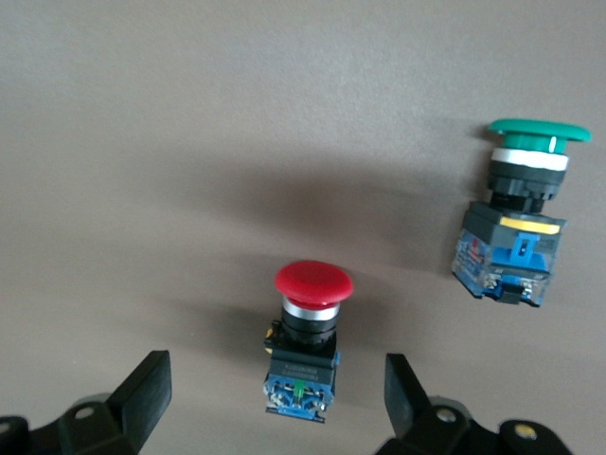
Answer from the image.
### gripper has to go right for the green cap at x=540, y=130?
yep

### Camera distance of the green cap at x=540, y=130? [cm] Digits only.
14.4

### My camera shows the green cap at x=540, y=130; should I move up or down in this frame to point straight at it?
up

